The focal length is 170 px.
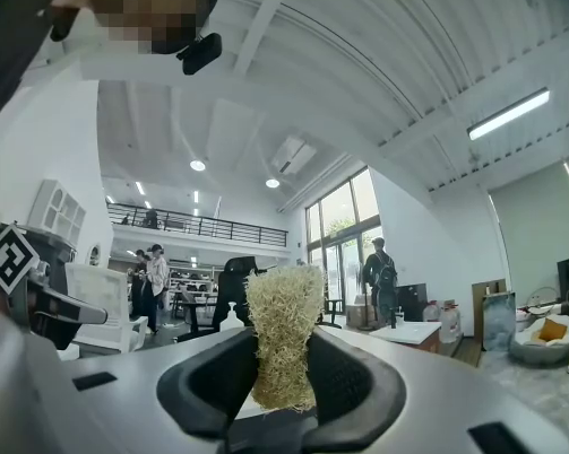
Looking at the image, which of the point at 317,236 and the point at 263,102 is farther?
the point at 317,236

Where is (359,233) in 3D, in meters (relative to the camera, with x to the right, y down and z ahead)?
(2.190, 0.162, 4.787)

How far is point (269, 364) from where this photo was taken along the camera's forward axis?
0.087 metres

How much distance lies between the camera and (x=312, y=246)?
6626mm

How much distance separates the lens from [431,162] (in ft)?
7.074

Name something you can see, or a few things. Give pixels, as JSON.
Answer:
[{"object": "scrubber", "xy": [283, 335]}]

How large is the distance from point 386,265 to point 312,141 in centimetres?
438.3

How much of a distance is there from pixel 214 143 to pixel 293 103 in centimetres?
503.0

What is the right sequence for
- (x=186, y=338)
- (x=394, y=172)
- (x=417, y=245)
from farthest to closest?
(x=417, y=245) → (x=394, y=172) → (x=186, y=338)

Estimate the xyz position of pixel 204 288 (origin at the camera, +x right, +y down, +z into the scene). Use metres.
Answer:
(-3.021, 2.277, 5.809)

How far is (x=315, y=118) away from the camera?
1.562 metres

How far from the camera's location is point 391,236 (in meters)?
3.622

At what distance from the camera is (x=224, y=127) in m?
4.856

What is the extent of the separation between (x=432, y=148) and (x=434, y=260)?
2.094 metres

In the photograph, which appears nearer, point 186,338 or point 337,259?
point 186,338

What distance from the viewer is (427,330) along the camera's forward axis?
970 millimetres

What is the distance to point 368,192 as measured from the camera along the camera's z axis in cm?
474.2

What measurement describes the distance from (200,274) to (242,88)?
634.3 cm
